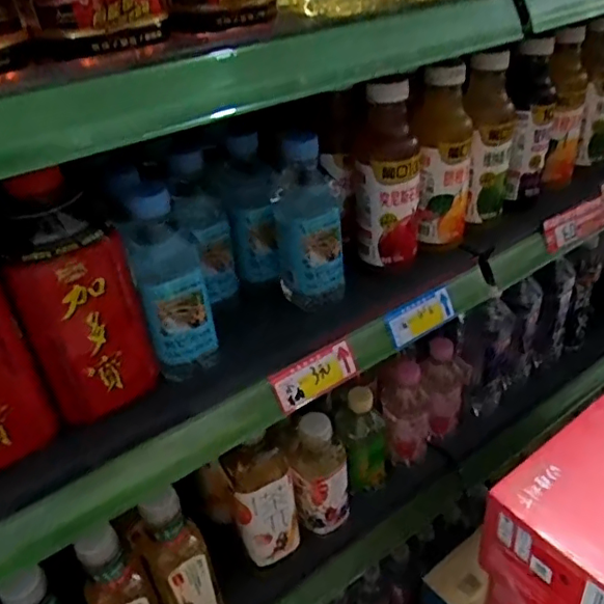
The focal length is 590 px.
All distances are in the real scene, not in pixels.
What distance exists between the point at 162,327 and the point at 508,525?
446 millimetres

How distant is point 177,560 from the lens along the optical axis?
0.63 meters

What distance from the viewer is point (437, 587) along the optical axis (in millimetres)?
876

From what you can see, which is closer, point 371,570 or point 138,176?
point 138,176

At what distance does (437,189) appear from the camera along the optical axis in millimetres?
635

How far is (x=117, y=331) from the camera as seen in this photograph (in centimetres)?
46.7

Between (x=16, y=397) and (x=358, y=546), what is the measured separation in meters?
0.61

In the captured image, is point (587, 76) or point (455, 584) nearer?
point (587, 76)

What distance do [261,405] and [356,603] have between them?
23.33 inches

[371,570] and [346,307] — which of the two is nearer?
[346,307]

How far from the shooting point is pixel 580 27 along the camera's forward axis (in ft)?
2.26

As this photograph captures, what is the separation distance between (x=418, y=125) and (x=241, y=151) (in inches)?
7.82

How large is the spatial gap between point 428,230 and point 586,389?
1.982 ft

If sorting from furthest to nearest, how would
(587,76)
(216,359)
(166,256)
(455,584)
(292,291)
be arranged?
(455,584), (587,76), (292,291), (216,359), (166,256)

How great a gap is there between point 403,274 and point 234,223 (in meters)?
0.19

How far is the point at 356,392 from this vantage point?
0.75 meters

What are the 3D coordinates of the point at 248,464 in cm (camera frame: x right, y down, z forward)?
(-5.9, 18.0, 65.6)

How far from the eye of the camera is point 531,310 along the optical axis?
920 millimetres

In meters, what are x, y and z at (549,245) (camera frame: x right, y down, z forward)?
(0.302, -0.069, 0.722)

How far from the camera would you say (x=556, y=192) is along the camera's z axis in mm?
774

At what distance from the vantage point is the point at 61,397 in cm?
46.1

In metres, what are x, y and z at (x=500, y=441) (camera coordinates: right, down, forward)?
(0.327, 0.230, 0.975)

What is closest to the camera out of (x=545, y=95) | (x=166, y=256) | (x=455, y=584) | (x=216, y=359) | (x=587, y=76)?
(x=166, y=256)
